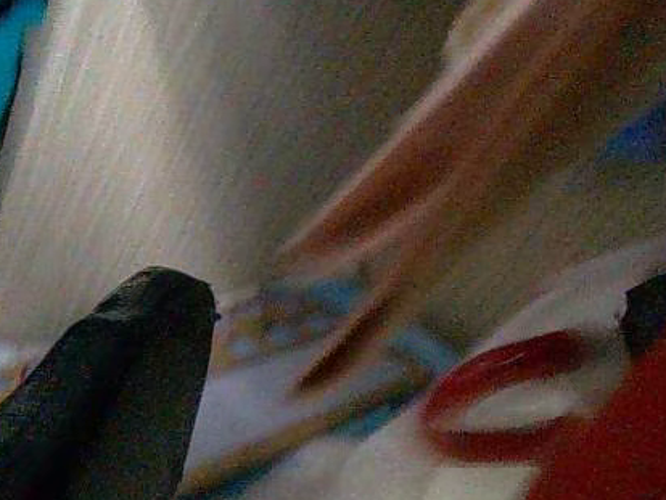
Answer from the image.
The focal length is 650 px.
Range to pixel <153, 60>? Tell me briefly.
Roughly 399 millimetres from the viewpoint.
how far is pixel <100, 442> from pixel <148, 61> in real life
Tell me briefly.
About 368 millimetres apart.
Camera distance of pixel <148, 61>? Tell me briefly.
399 millimetres or so.
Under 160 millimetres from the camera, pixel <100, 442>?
Yes.
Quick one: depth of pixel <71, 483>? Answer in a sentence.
The camera is 62 millimetres from pixel <71, 483>.
